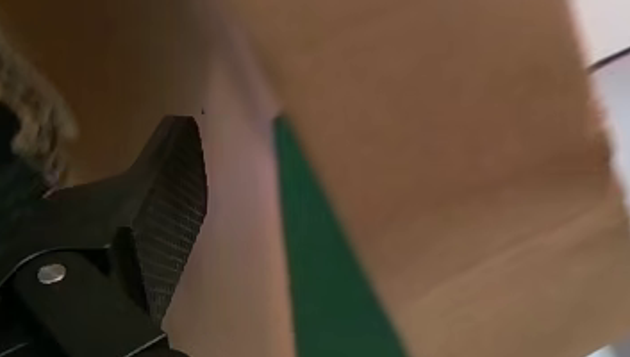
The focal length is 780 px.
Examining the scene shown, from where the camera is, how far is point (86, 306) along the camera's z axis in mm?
102

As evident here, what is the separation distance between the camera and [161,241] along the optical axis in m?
0.132

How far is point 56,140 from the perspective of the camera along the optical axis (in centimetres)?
17.6

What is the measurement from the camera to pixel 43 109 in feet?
0.567

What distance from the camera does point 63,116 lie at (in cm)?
17.5

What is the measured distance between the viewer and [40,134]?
17.5 centimetres

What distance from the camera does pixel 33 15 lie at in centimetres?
17.2

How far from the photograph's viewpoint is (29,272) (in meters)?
0.109

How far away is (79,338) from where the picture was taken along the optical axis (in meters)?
0.096
